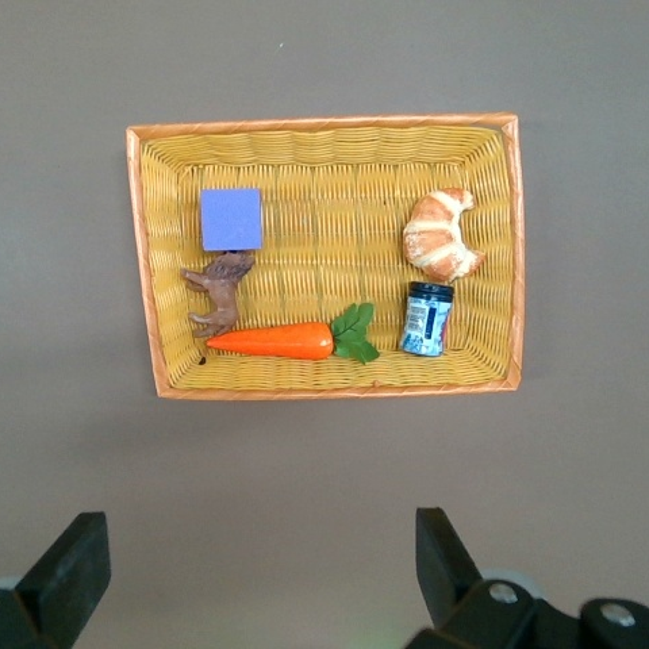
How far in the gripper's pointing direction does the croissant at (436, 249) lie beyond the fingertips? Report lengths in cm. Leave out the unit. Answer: 40.7
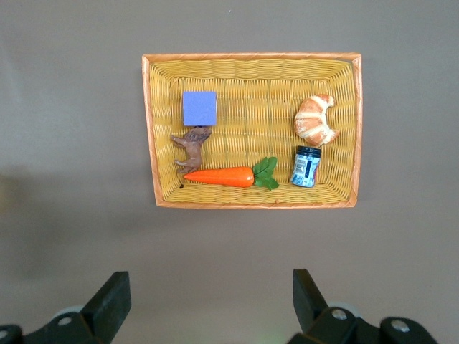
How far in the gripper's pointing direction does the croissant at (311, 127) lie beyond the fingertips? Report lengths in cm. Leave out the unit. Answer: 38.3
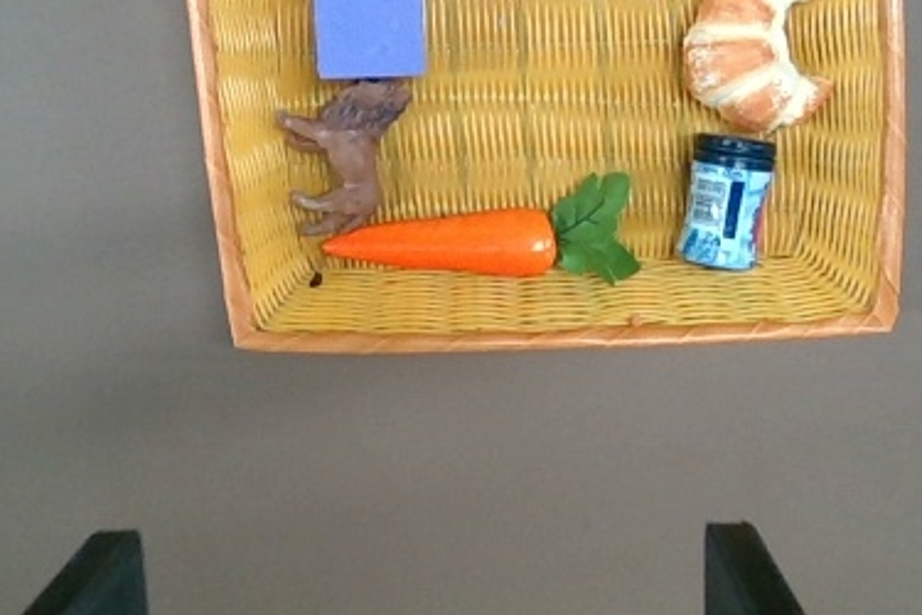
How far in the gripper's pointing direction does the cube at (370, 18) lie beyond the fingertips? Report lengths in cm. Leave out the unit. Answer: 38.4
